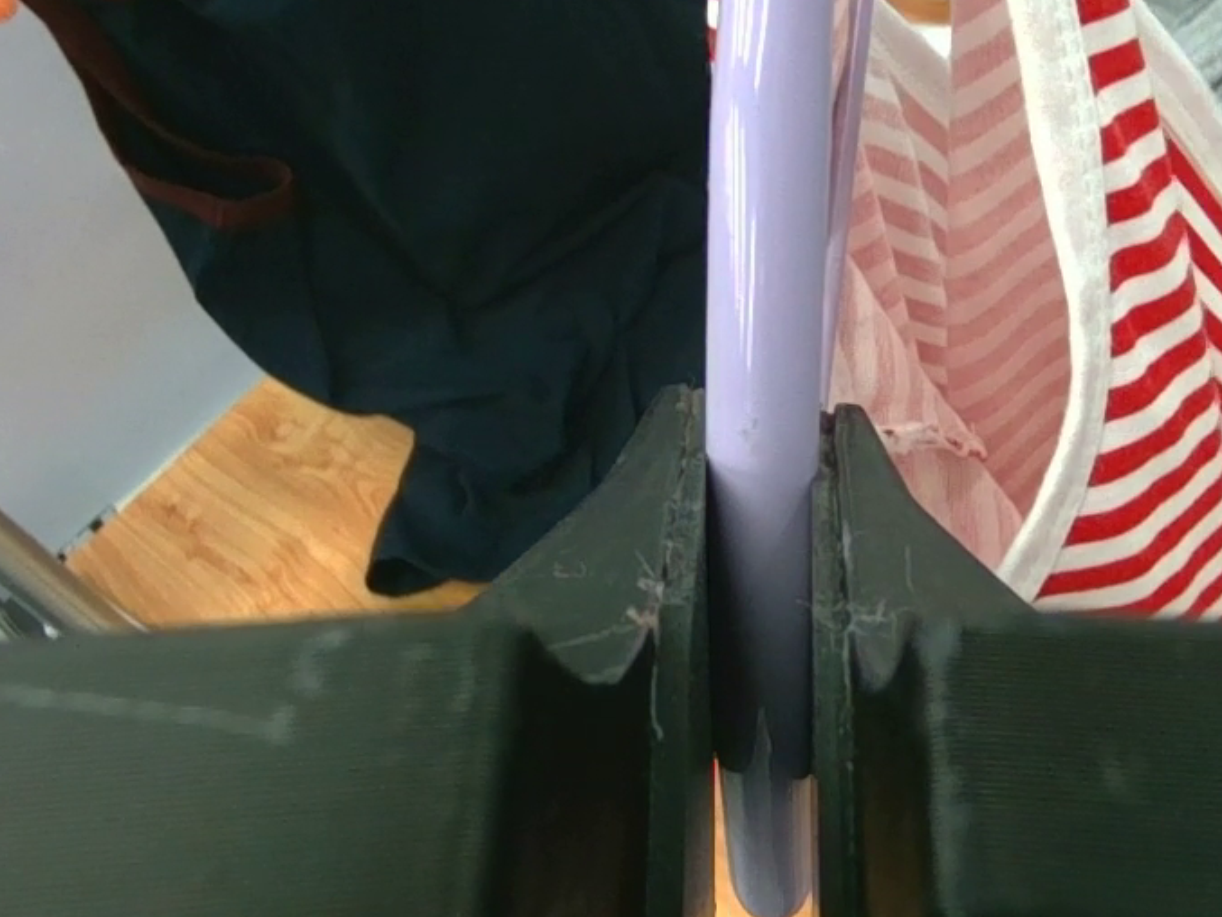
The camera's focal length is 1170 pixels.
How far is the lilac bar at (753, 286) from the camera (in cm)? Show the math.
Real size ≈ 1.1 cm
Opposite edges: (707, 285), (821, 289)
Size in pixels = √((821 - 707)² + (289 - 285)²) = 114 px
Distance from the camera = focal length · real size / size in pixels = 1170 · 1.1 / 114 = 11.3 cm
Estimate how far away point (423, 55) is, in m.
0.610
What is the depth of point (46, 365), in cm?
77.4
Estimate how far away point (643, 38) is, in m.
0.660
